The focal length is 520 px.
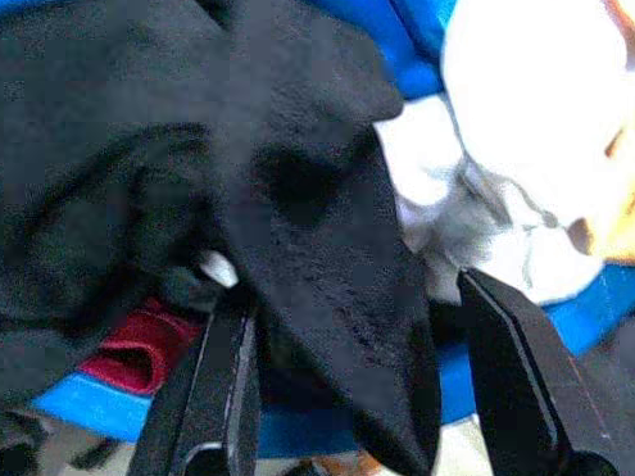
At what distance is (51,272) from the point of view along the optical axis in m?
0.12

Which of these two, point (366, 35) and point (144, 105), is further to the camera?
point (366, 35)

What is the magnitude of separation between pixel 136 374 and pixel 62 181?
67 millimetres

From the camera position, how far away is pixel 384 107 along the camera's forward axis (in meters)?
0.10

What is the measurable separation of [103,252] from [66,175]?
0.071ft

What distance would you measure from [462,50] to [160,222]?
7.4 centimetres

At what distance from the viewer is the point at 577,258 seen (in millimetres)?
145

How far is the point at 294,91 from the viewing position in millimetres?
84

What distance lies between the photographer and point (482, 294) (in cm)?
9.8

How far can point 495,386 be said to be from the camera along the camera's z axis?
0.294 feet

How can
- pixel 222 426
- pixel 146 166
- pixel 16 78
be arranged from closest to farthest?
pixel 222 426, pixel 146 166, pixel 16 78

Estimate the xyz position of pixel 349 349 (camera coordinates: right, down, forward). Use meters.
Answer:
(0.006, 0.020, 0.093)

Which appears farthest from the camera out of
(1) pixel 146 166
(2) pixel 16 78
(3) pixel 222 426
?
(2) pixel 16 78

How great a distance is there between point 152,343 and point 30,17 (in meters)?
0.09

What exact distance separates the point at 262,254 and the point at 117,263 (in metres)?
0.06

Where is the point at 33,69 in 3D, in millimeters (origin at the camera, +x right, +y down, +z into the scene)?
(-61, -36, 109)

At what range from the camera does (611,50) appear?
0.11 meters

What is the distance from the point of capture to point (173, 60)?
0.09m

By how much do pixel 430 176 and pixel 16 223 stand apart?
3.68 inches

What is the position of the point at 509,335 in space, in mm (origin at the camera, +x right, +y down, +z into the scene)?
(31, 16, 85)

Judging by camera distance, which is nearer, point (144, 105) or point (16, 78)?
point (144, 105)

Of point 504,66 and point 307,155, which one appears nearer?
point 307,155

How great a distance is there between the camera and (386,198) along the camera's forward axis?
114 mm
